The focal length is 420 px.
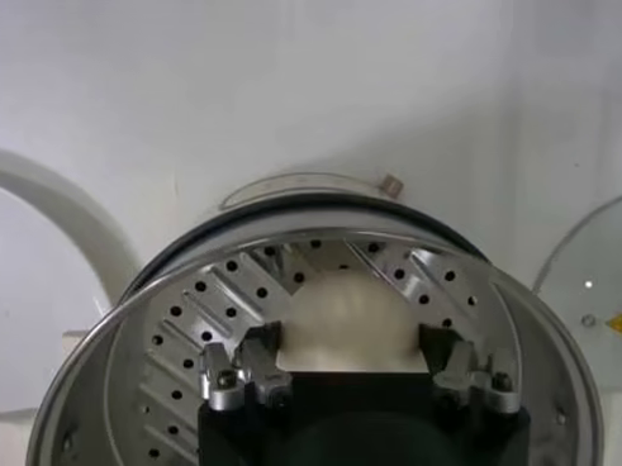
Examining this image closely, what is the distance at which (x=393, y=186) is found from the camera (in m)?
0.40

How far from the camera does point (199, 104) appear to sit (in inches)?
14.44

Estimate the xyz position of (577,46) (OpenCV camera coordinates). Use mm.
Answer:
(252, -177, 378)

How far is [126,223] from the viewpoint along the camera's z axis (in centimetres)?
38.9

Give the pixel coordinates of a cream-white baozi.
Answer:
(350, 315)

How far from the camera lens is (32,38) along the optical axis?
343 mm

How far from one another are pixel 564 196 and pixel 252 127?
324mm

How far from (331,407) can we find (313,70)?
302 mm

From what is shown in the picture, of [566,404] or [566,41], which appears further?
[566,41]

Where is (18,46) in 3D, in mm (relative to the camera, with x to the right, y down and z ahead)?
(-235, -151, 344)

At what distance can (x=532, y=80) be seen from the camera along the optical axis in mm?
384

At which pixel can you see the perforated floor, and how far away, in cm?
(205, 305), 25.8 cm

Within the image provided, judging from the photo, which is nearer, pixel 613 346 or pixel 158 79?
pixel 158 79

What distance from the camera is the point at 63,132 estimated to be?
36.4cm

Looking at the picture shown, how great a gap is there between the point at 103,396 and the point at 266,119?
0.25m

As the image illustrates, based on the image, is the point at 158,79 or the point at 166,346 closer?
the point at 166,346

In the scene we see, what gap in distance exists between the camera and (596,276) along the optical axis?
439 millimetres

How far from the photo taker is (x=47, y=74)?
351 millimetres

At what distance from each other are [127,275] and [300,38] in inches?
10.62
